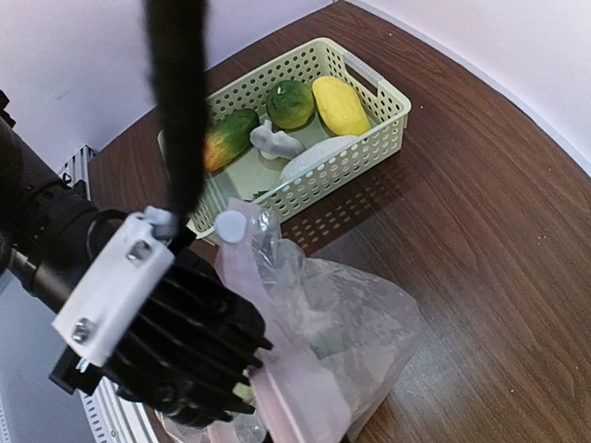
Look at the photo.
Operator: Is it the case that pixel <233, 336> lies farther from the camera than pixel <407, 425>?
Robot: no
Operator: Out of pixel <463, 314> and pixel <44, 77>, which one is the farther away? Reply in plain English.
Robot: Pixel <44, 77> is the more distant one.
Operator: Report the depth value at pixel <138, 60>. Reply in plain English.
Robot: 535 millimeters from the camera.
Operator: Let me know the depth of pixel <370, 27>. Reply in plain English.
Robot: I'd say 536 millimeters.
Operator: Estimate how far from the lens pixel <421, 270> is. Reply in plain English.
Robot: I'd estimate 334 millimeters.
